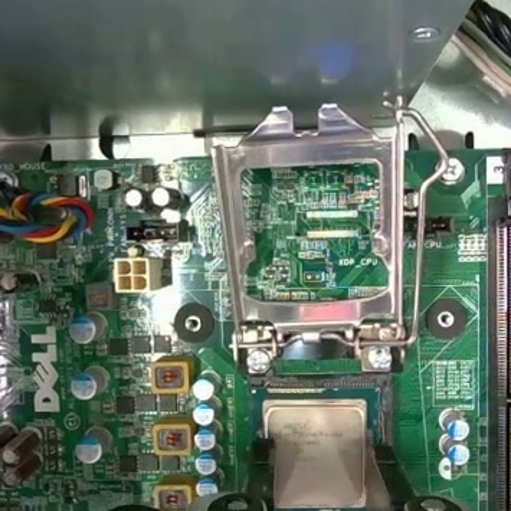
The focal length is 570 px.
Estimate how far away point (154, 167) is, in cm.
16.9
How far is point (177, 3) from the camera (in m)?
0.084
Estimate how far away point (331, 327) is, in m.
0.164
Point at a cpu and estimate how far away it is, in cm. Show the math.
Position in the image: (315, 449)
Edge pixels: (315, 400), (317, 508)
Span in pixels = √((317 − 315)² + (508 − 400)²) = 108 px
Real span ≈ 3.2 cm
Depth = focal length × real span / span in pixels = 570 × 3.2 / 108 = 16.9 cm
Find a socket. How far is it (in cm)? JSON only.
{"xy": [318, 383], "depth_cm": 16.9}
